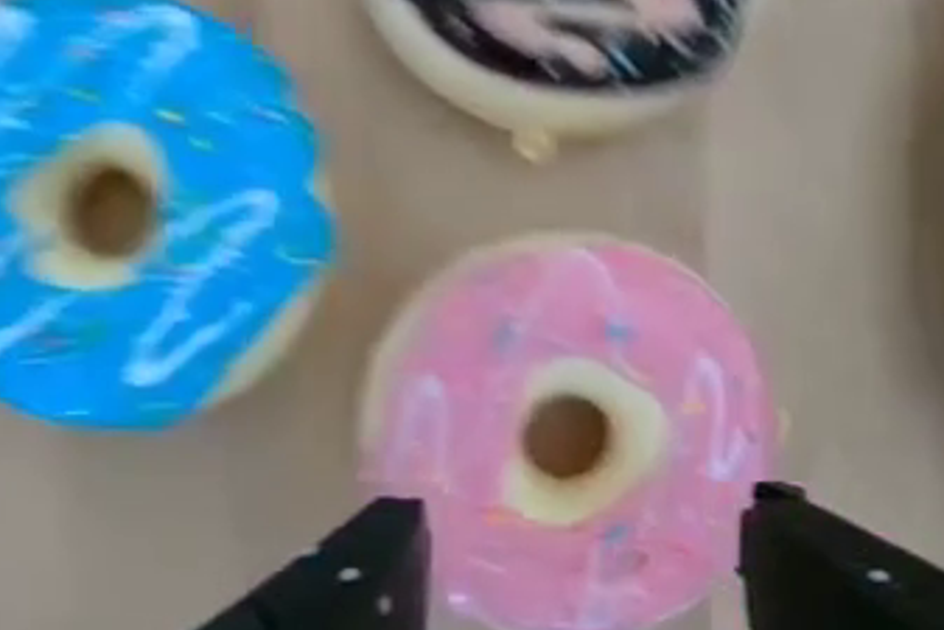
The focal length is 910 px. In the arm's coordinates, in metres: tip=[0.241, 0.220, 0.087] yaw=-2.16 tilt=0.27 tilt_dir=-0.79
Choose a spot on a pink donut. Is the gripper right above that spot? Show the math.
Pink donut: at (570, 331)
Spot straight below the gripper: (528, 421)
Offset right in the image: about 0.008 m
Offset up in the image: about 0.017 m
Image right, in the arm's axes = (cos(yaw), sin(yaw)) = (cos(-2.16), sin(-2.16)) = (-0.556, -0.831)
Image up, in the arm's axes = (-sin(yaw), cos(yaw)) = (0.831, -0.556)
Move = offset right * image right + offset up * image up = 0.008 * (-0.556, -0.831) + 0.017 * (0.831, -0.556) = (0.010, -0.016) m
Target = tip + move = (0.241, 0.220) + (0.010, -0.016) = (0.251, 0.204) m
Distance to move = sqrt(0.010^2 + (-0.016)^2) = 0.019 m
Lined up (within 0.02 m)? 0.019 < 0.02, so yes
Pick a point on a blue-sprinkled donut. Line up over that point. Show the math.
Blue-sprinkled donut: at (85, 79)
Spot straight below the gripper: (528, 421)
Offset right in the image: about -0.081 m
Offset up in the image: about 0.063 m
Image right, in the arm's axes = (cos(yaw), sin(yaw)) = (cos(-2.16), sin(-2.16)) = (-0.556, -0.831)
Image up, in the arm's axes = (-sin(yaw), cos(yaw)) = (0.831, -0.556)
Move = offset right * image right + offset up * image up = -0.081 * (-0.556, -0.831) + 0.063 * (0.831, -0.556) = (0.097, 0.032) m
Target = tip + move = (0.241, 0.220) + (0.097, 0.032) = (0.338, 0.252) m
Distance to move = sqrt(0.097^2 + 0.032^2) = 0.102 m
Lined up before the move (within 0.02 m)? 0.102 >= 0.02, so no
